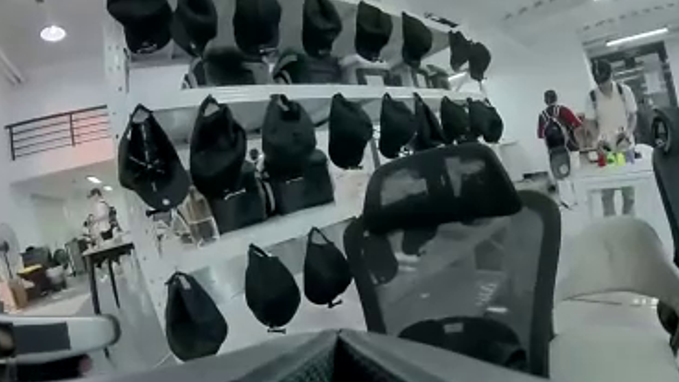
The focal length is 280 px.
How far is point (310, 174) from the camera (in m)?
1.123
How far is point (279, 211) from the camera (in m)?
1.050
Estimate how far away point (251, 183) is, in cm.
96.9
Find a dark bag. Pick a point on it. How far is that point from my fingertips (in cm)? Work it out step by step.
Where the fingertips would meet: at (322, 323), depth: about 10.7 cm
Dark bag: at (270, 285), depth: about 70.2 cm
Forward = object depth - fingertip depth = 70.2 - 10.7 = 59.5 cm
Right of the fingertips: about -17.7 cm
Down from the fingertips: about 19.2 cm
Distance = sqrt(forward^2 + right^2 + down^2) = sqrt(59.5^2 + (-17.7)^2 + 19.2^2) = 65.0 cm
